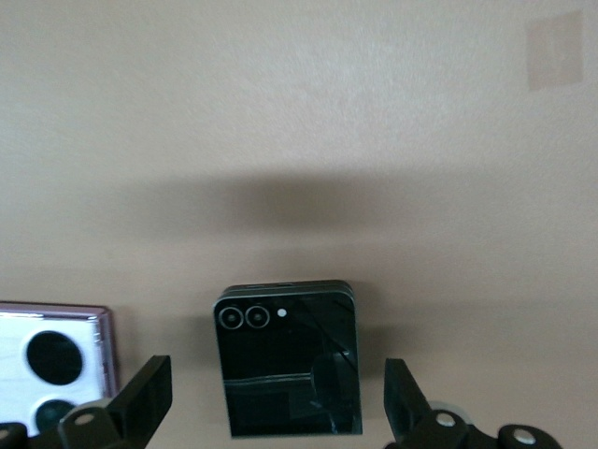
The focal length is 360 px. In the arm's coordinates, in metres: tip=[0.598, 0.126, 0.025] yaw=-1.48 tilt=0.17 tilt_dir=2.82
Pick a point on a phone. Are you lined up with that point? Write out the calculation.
Phone: pixel (287, 336)
Going straight down, the gripper lands at: (283, 345)
Gap right in the picture ≈ 0.002 m
Gap up in the picture ≈ 0.005 m
Picture right, in the arm's axes = (cos(yaw), sin(yaw)) = (cos(-1.48), sin(-1.48)) = (0.091, -0.996)
Picture up, in the arm's axes = (-sin(yaw), cos(yaw)) = (0.996, 0.091)
Move = gap right × picture right + gap up × picture up = 0.002 × (0.091, -0.996) + 0.005 × (0.996, 0.091) = (0.005, -0.002) m
New position = tip + move = (0.598, 0.126) + (0.005, -0.002) = (0.603, 0.124) m
Distance to move = √(0.005² + (-0.002)²) = 0.005 m
Lined up (within 0.02 m)? 0.005 < 0.02, so yes
